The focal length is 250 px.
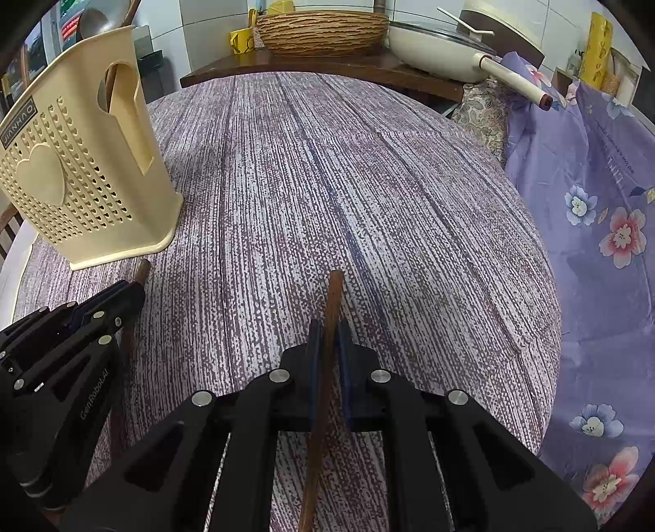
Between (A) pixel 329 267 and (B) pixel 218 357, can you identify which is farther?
(A) pixel 329 267

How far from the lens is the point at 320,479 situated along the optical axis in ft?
0.277

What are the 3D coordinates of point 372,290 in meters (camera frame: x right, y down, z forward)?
(0.025, 0.015, 0.139)

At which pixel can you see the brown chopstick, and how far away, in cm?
[334,299], 13.3 cm

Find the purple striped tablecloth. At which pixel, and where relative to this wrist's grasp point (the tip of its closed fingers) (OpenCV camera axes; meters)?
(369,184), offset (0.030, -0.098, 0.057)

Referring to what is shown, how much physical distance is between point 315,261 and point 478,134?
572 mm

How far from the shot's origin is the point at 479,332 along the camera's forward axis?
0.124 meters

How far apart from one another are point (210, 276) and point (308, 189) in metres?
0.094

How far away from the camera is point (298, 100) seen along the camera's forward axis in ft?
0.947

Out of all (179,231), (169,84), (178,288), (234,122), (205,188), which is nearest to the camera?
(178,288)

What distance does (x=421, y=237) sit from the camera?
0.528ft

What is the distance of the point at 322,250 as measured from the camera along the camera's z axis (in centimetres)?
15.4

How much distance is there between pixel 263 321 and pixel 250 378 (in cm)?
3.1

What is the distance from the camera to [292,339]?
123 mm

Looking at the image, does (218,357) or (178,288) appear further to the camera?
(178,288)

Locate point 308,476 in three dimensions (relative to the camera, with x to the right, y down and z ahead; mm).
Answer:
(-9, 98, 85)

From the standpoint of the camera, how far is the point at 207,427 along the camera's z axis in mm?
53

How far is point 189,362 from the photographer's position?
11.3 centimetres

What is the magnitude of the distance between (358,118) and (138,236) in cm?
25.3
